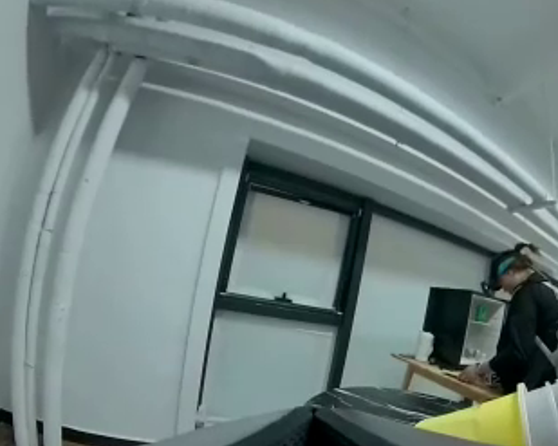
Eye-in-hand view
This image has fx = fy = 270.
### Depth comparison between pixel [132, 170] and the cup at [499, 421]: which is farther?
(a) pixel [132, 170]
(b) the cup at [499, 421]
(a) pixel [132, 170]

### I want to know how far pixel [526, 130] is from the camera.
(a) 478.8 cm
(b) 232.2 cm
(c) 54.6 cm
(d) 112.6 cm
(b) 232.2 cm

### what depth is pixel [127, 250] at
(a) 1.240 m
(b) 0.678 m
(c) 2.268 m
(a) 1.240 m

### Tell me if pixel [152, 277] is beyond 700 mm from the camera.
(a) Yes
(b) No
(a) Yes

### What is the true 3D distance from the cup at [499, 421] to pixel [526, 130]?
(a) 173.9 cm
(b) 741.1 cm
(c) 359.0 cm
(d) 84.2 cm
(c) 359.0 cm

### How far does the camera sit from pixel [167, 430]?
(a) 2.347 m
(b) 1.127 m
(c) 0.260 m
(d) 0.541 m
(b) 1.127 m

